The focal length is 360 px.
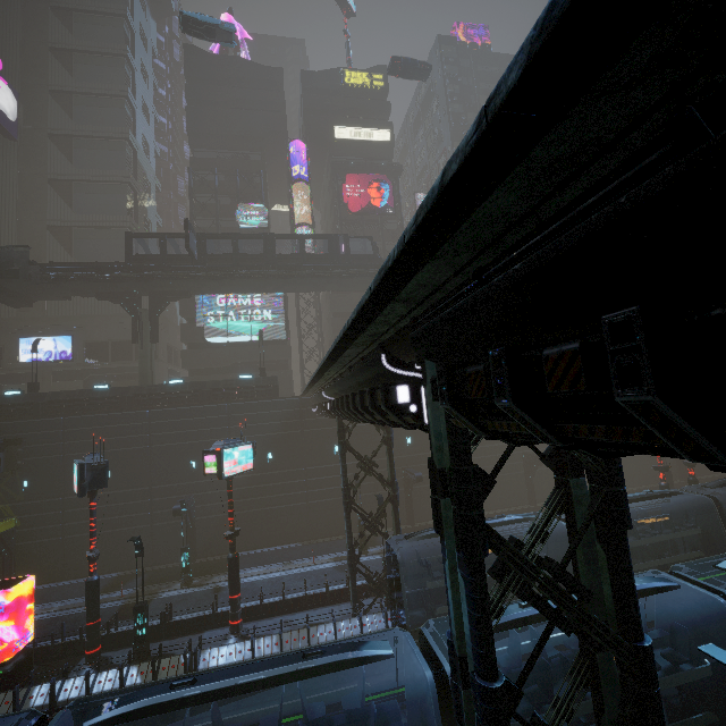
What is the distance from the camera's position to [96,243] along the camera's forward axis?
44781 millimetres

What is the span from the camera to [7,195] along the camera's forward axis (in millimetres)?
42969

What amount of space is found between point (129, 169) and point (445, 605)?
2327 inches

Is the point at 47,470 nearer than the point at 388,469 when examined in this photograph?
No

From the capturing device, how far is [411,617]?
52.3ft

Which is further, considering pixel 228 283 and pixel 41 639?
pixel 228 283

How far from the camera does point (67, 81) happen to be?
46.1 metres

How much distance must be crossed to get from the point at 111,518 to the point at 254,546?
10931mm

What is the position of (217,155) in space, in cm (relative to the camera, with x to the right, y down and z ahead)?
(-1821, -2586, 4534)

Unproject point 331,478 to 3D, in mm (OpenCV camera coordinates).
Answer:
(-2687, 9917, 31266)

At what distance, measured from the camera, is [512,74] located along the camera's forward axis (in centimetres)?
150

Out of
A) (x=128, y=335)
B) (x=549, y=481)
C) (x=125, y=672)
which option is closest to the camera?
(x=125, y=672)

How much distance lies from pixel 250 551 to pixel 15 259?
28910 mm

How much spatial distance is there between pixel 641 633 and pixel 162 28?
108m

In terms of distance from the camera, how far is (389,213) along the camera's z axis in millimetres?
45562

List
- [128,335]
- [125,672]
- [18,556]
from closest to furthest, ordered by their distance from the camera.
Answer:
[125,672] → [18,556] → [128,335]

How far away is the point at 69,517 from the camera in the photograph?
2714cm

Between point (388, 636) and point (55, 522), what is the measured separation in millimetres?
26097

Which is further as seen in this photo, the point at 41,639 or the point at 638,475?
the point at 638,475

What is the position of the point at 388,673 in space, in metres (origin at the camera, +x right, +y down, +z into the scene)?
(1.06, 12.93, 15.12)

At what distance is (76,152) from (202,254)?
30.7m

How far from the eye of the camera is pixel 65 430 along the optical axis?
2784 cm

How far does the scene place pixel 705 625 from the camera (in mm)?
10070
